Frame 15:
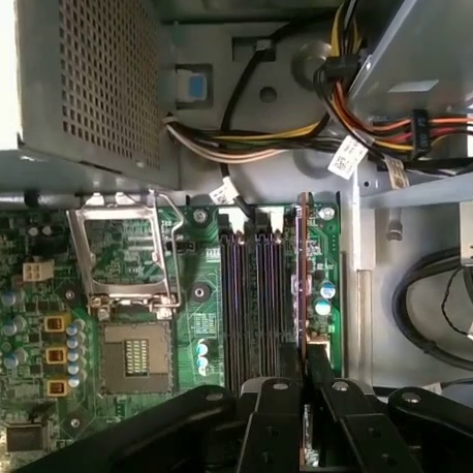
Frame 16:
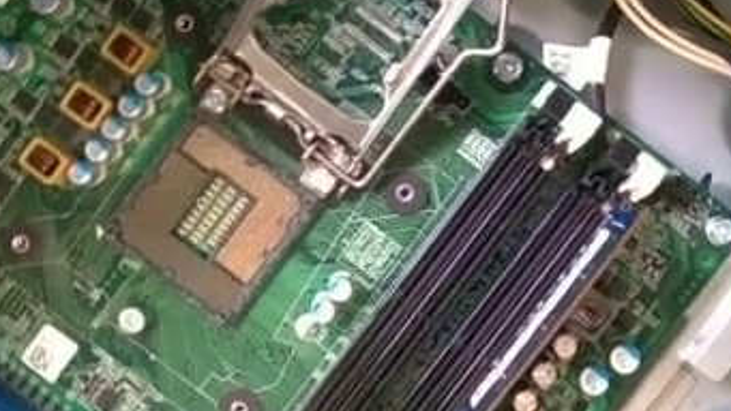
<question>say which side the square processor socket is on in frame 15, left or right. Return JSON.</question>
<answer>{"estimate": "left"}</answer>
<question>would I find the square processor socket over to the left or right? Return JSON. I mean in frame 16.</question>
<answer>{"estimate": "left"}</answer>
